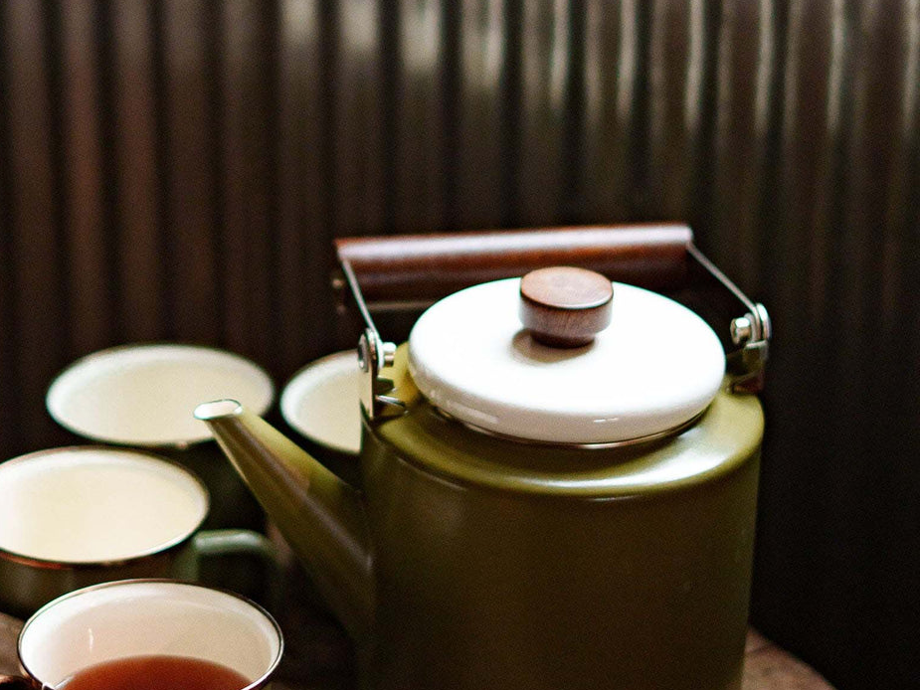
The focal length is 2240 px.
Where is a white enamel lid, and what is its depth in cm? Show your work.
Pixel: (566, 381)
Opposite edges: (411, 360), (723, 376)
Size in pixels = √((723 − 411)² + (376 − 360)²) = 312 px
True size ≈ 10.9 cm
Distance from the camera = focal length × true size ÷ size in pixels = 2240 × 10.9 ÷ 312 = 78.3 cm
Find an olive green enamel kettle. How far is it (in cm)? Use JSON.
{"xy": [539, 510], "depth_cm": 76.0}
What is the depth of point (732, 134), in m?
1.046
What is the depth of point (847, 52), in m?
1.014
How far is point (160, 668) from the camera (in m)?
0.802
